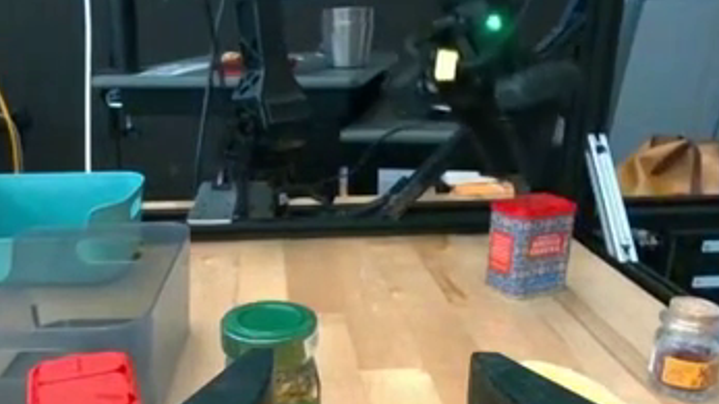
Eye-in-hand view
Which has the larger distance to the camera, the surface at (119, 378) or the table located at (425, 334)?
the table located at (425, 334)
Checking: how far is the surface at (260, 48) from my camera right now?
about 704 millimeters
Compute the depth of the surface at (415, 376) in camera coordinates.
about 483 millimeters
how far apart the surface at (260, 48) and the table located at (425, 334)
about 346 millimeters
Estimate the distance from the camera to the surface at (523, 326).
about 564 millimeters
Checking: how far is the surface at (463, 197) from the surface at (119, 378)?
about 645 millimeters
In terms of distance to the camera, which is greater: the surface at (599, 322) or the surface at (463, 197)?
the surface at (463, 197)
